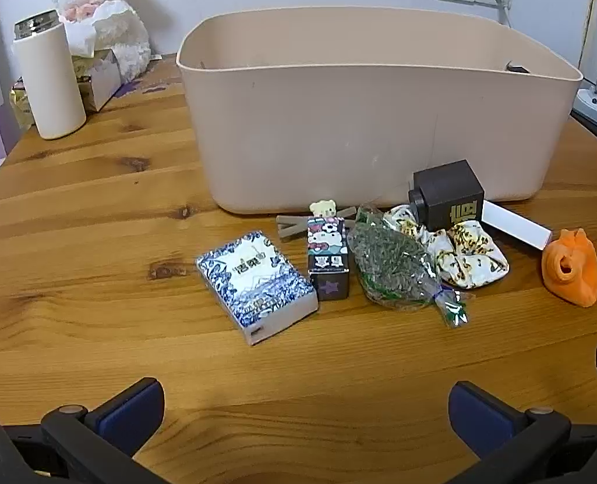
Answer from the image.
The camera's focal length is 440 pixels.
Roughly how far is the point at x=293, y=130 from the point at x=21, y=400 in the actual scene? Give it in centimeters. It comes to 24.1 centimeters.
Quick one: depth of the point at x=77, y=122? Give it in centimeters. The point at x=77, y=122 sits about 48.4 centimeters away.
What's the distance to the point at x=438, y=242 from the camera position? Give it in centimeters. The camera is 27.7 centimeters from the point at x=438, y=242.
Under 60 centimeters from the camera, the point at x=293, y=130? Yes.
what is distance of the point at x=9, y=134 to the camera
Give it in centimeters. I'd say 64.9 centimeters.
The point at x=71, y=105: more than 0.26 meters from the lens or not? Yes.
